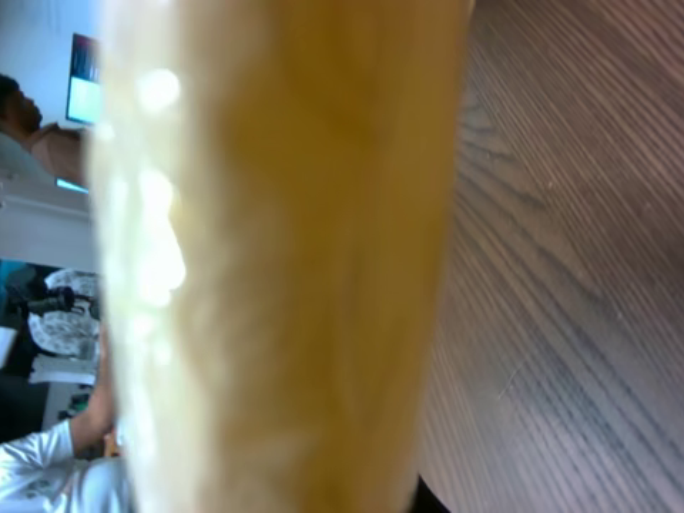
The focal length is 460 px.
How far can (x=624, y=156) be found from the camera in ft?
0.882

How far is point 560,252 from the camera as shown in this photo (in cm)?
29.4

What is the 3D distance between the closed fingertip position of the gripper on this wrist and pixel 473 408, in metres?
0.265

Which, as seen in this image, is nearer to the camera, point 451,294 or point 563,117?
point 563,117

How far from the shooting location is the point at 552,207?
1.000ft

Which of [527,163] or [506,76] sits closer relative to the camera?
[527,163]

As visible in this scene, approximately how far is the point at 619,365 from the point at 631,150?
119mm

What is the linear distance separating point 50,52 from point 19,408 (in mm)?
3391

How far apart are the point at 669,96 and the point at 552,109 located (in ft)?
0.242

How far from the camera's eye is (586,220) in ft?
0.926

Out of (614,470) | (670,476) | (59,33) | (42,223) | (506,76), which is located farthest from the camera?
(59,33)

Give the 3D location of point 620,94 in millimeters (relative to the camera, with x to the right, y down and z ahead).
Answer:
(162, -95, 278)

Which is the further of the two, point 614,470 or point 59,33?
point 59,33

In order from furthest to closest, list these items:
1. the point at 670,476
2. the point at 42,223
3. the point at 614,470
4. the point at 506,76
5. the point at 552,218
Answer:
the point at 506,76
the point at 42,223
the point at 552,218
the point at 614,470
the point at 670,476

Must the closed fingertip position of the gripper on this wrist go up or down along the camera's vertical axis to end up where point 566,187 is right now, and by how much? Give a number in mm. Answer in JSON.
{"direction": "up", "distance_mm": 78}

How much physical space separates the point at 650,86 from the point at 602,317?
0.130 meters

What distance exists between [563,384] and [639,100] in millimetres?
166

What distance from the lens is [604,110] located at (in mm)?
285

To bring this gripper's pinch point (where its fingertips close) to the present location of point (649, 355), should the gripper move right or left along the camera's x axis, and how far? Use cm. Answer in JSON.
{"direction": "right", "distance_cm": 15.9}

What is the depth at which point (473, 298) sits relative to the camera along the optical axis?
35.0cm

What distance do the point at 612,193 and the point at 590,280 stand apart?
0.167 feet

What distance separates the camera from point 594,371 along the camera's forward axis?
261 millimetres

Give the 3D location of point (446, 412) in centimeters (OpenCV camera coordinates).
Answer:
(7.8, 11.7, 35.3)

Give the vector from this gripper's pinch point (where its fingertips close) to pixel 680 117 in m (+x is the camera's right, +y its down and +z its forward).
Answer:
(0.180, -0.106, 0.152)

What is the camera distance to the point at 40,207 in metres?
0.326

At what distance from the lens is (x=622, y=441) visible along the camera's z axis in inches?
9.54

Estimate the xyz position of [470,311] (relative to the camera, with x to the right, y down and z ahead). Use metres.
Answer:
(0.095, 0.041, 0.350)
